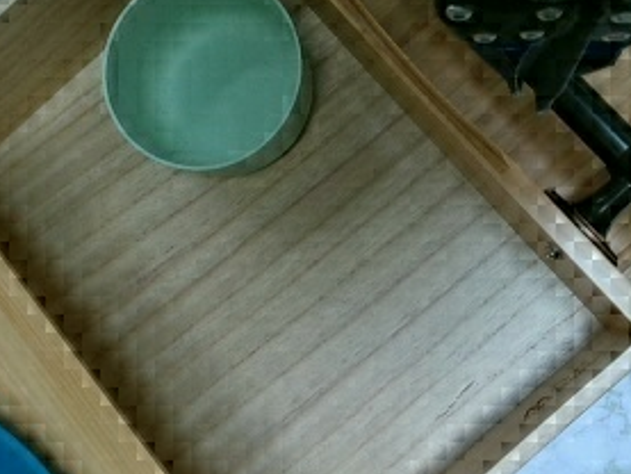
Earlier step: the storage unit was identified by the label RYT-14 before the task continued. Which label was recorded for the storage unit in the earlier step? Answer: RYT-14
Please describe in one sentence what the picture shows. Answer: The picture shows a round bowl resting inside an open wooden drawer or tray, seen from above, with dark mechanical parts at the upper right.
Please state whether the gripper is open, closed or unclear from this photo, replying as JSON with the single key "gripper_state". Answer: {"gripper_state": "unclear"}
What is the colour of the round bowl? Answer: Light green
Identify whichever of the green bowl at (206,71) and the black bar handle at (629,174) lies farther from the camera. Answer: the green bowl
